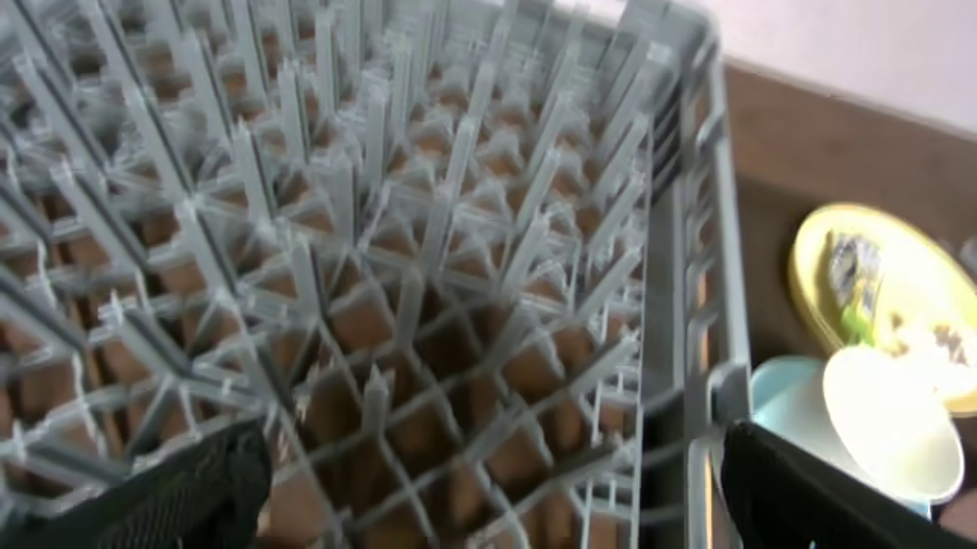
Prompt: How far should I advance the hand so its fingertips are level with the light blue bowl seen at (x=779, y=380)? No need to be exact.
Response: Approx. 7 inches.

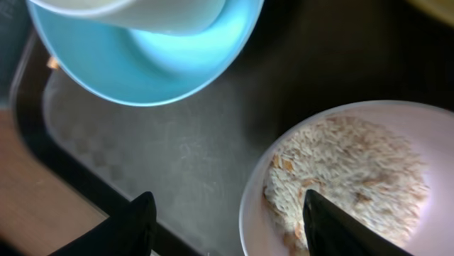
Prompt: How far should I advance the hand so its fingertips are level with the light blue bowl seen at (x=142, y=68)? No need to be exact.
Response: Approx. 3 inches.

